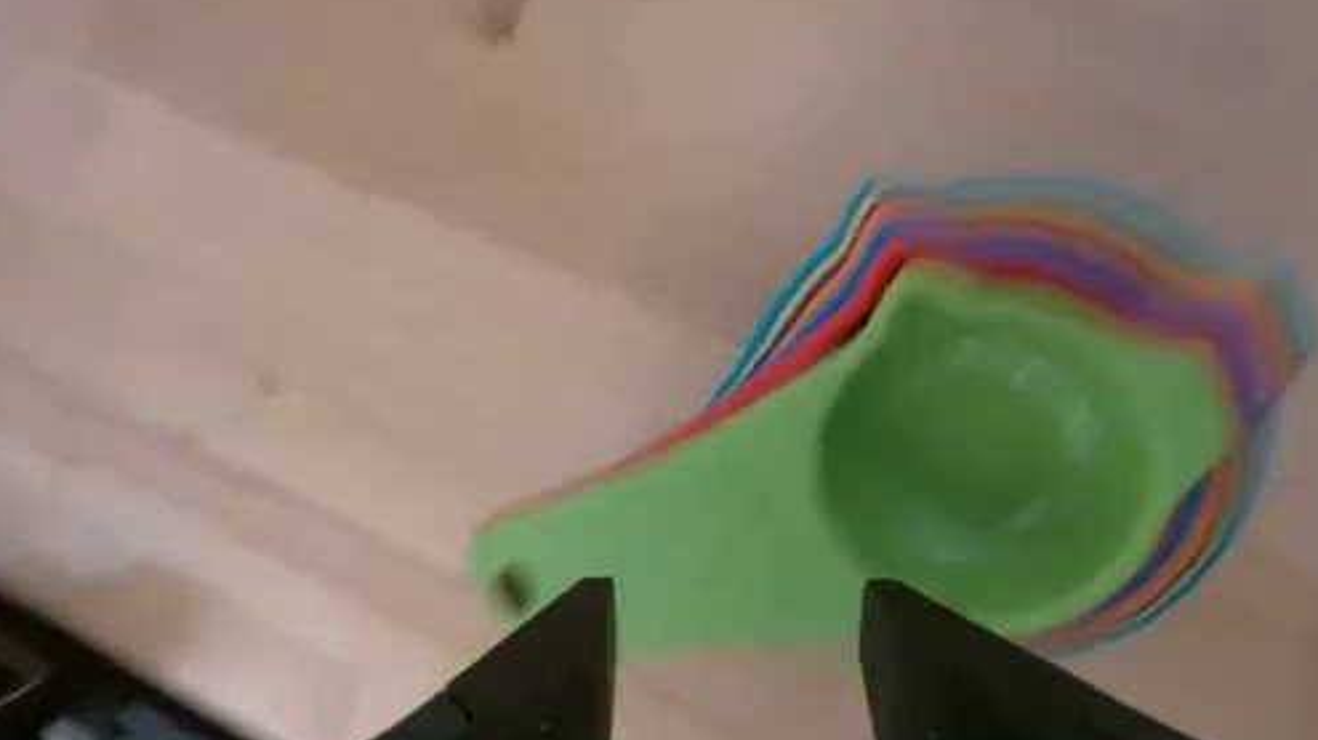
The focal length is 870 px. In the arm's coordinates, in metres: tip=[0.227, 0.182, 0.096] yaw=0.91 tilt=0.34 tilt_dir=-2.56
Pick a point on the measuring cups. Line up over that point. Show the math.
Measuring cups: at (1015, 435)
Spot straight below the gripper: (803, 522)
Error right in the image ~ 0.031 m
Error up in the image ~ 0.014 m
Image right, in the arm's axes = (cos(yaw), sin(yaw)) = (cos(0.91), sin(0.91)) = (0.614, 0.790)
Image up, in the arm's axes = (-sin(yaw), cos(yaw)) = (-0.790, 0.614)
Move = error right * image right + error up * image up = 0.031 * (0.614, 0.790) + 0.014 * (-0.790, 0.614) = (0.008, 0.033) m
New position = tip + move = (0.227, 0.182) + (0.008, 0.033) = (0.235, 0.215) m
Distance to move = sqrt(0.008**2 + 0.033**2) = 0.034 m
Lined up before moving (within 0.02 m)? 0.034 >= 0.02, so no
